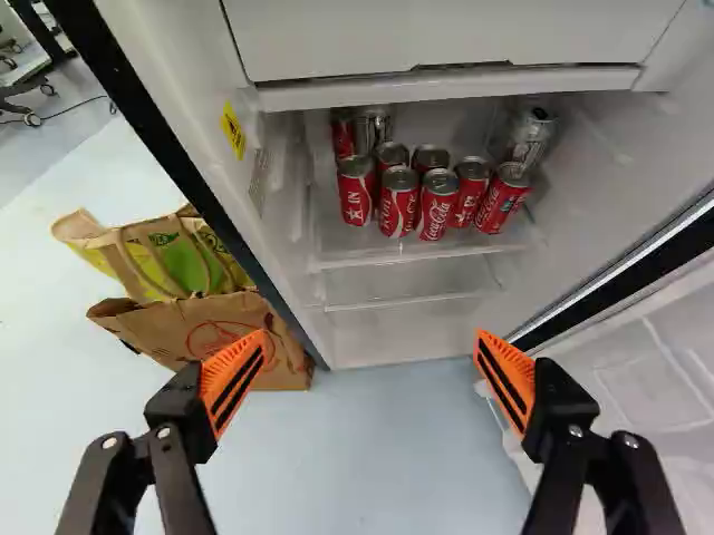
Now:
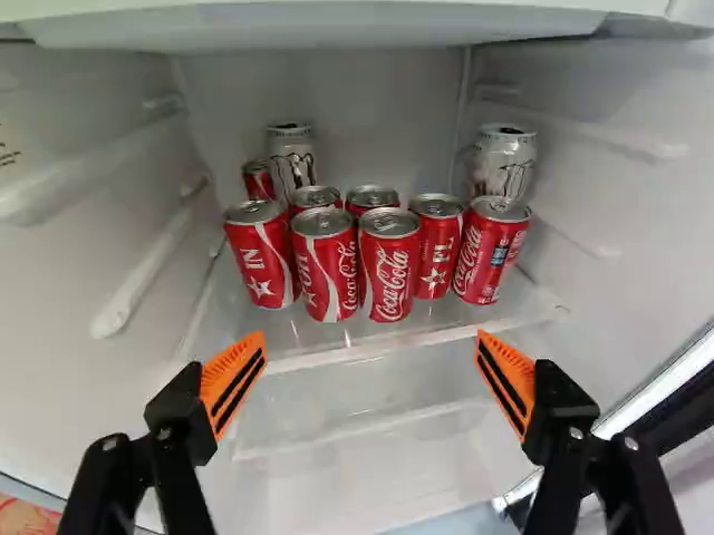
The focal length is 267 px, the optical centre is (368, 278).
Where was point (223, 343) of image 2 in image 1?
[321, 244]
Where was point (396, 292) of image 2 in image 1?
[438, 224]
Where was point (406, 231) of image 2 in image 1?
[452, 190]
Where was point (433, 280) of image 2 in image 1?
[462, 216]
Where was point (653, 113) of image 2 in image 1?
[624, 131]
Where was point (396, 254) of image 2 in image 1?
[443, 204]
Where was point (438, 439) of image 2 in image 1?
[445, 317]
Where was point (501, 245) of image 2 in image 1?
[509, 200]
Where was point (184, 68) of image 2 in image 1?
hidden
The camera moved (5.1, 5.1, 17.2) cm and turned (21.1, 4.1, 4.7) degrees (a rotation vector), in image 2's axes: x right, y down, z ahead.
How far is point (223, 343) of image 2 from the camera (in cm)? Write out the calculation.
In image 1: (321, 244)
Lens distortion: small
With the camera's turn undone = (321, 244) rotated by (-21.1, -4.1, -4.7) degrees = (301, 349)
Shift in x = 301 - 223 = 78 px
Pixels from centre = 301 - 368 = -67 px
Depth = (focal length * move right - pixels from centre * move ahead) / shift = (267 * 5.1 - (-67) * 17.2) / 78 = (1361.7 - (-1152.4)) / 78 = 2514.1 / 78 = 32.2 cm
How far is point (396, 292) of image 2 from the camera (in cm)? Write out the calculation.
In image 1: (438, 224)
Lens distortion: small
With the camera's turn undone = (438, 224) rotated by (-21.1, -4.1, -4.7) degrees = (417, 319)
Shift in y = 319 - 292 = 27 px
Pixels from centre = 319 - 278 = 41 px
Depth = (focal length * move down - pixels from centre * move ahead) / shift = (267 * 5.1 - 41 * 17.2) / 27 = (1361.7 - 705.2) / 27 = 656.5 / 27 = 24.3 cm
